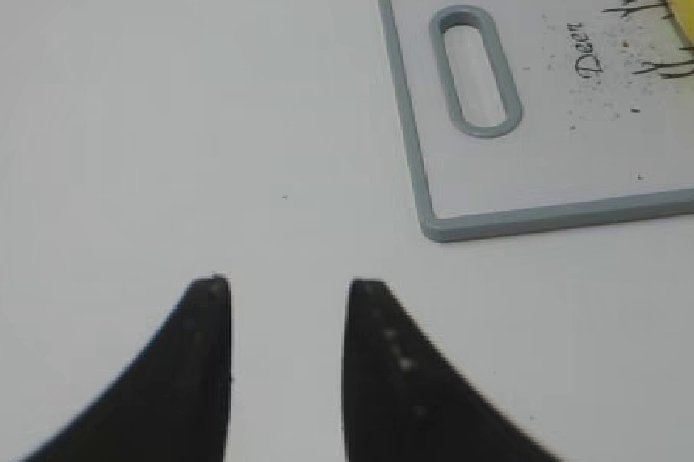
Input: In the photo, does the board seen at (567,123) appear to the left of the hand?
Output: No.
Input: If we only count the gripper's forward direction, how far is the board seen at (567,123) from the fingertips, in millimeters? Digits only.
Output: 296
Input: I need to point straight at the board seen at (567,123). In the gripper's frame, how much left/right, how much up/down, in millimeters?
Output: right: 158, then down: 69
